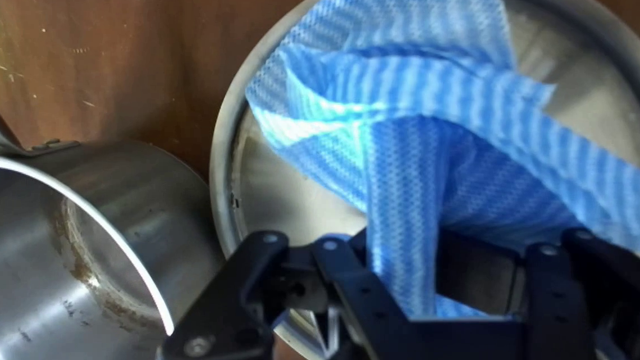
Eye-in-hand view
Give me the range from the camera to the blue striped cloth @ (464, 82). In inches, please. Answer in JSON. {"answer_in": 4.6}
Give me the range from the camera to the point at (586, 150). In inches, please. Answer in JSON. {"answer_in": 4.7}
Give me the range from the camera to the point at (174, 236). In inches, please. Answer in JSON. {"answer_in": 7.6}
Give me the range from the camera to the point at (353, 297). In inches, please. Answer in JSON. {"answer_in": 3.7}
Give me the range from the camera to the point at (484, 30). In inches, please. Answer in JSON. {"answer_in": 5.1}
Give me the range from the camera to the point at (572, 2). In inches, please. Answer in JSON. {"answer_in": 5.8}
